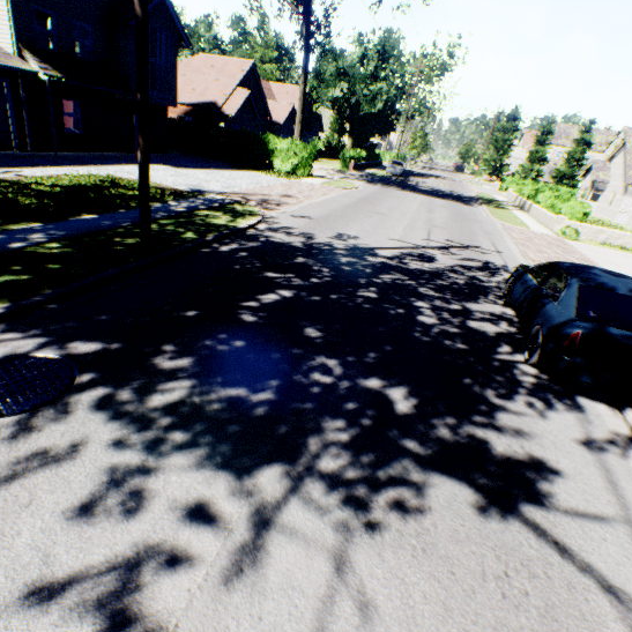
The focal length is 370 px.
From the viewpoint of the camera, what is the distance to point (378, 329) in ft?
22.6

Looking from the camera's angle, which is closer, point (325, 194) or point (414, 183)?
point (325, 194)

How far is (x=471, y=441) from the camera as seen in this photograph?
4.66 m

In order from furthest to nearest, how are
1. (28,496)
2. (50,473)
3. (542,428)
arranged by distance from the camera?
1. (542,428)
2. (50,473)
3. (28,496)

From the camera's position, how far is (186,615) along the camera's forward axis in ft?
8.46

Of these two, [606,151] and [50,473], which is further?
[606,151]

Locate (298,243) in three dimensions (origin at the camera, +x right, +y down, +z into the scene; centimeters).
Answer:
(-53, -223, 1109)

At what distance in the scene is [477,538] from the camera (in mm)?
3511

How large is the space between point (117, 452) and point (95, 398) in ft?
2.92

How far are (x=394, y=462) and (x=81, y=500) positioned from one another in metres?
3.00

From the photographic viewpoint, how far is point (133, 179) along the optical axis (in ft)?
50.6

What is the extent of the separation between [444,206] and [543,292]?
19.7 m

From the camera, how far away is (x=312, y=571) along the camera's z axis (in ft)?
9.79

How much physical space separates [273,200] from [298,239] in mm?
5693

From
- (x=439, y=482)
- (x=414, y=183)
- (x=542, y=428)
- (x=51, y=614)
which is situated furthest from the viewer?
(x=414, y=183)

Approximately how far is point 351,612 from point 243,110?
35505 millimetres

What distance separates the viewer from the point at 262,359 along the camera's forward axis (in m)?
5.38

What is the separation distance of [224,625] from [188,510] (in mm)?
910

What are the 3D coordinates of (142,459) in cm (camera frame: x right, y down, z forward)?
(-167, 137, 357)

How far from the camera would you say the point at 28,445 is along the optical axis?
3.47 metres

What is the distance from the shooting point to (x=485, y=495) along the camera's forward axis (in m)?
3.98

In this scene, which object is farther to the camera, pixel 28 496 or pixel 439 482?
pixel 439 482

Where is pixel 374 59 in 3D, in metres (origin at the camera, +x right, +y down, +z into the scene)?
(6.81, -29.86, 41.93)
